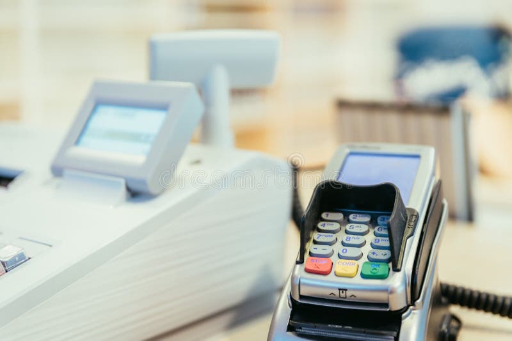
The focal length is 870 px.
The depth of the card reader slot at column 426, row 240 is 70.5 cm.
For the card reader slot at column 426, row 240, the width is 1.1 cm.
